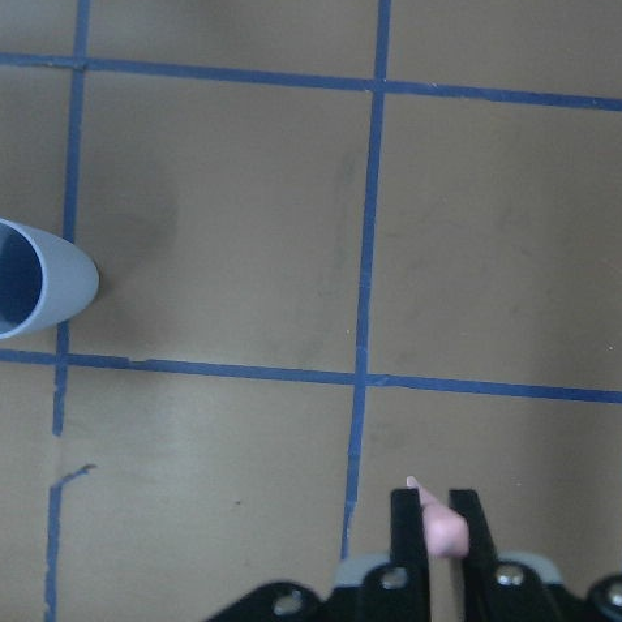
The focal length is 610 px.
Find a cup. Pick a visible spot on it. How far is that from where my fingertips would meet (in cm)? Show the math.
Where the fingertips would meet: pixel (433, 527), depth ≈ 16.0 cm
Cup: pixel (30, 279), depth ≈ 48.8 cm
Forward = object depth - fingertip depth = 48.8 - 16.0 = 32.8 cm
Right of the fingertips ≈ -30.1 cm
Down from the fingertips ≈ -8.1 cm
Straight-line distance = sqrt(forward^2 + right^2 + down^2) = sqrt(32.8^2 + (-30.1)^2 + (-8.1)^2) = 45.2 cm
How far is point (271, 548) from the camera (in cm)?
50.9
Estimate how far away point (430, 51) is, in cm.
49.2
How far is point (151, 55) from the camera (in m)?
0.49
